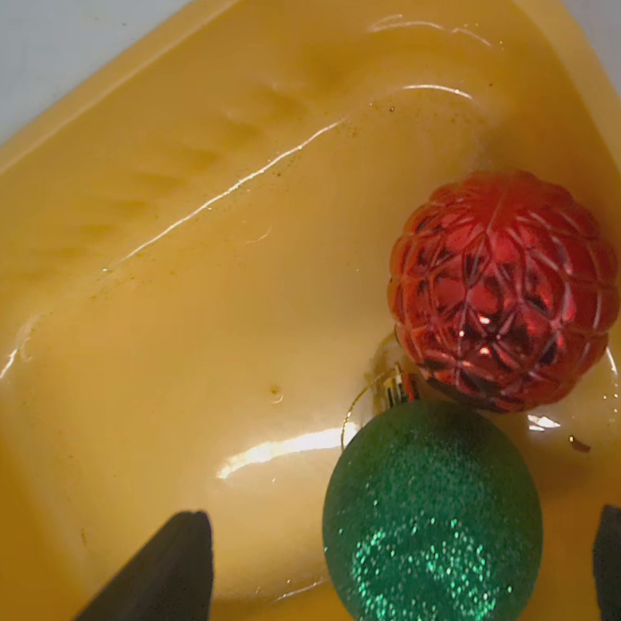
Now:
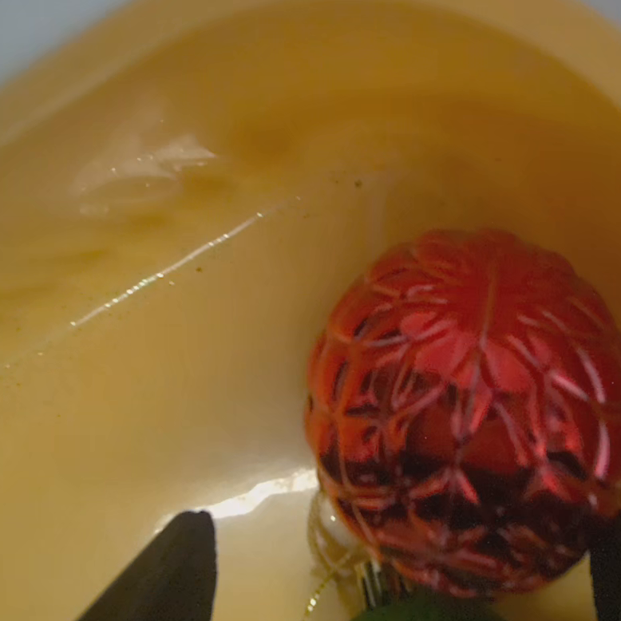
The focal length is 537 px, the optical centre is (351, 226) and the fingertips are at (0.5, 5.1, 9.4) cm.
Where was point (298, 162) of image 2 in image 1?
[347, 90]
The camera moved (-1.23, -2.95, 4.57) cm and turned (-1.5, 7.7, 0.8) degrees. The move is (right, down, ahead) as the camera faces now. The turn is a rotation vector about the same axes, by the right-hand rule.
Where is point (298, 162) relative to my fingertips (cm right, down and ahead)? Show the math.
Match in image 1: (347, 90)
Lens distortion: small, but non-square pixels can throw off triangulation
Depth: about 11.8 cm
Right of the camera = (x - centre x) * depth / focal length = (298 - 351) * 11.8 / 537 = -1.2 cm
Down from the camera = (y - centre y) * depth / focal length = (162 - 226) * 11.8 / 537 = -1.4 cm
Offset = (right, down, depth) - fingertips = (-1.2, -1.4, 11.8) - (0.5, 5.1, 9.4) = (-1.7, -6.5, 2.4) cm
Between the fingers? no
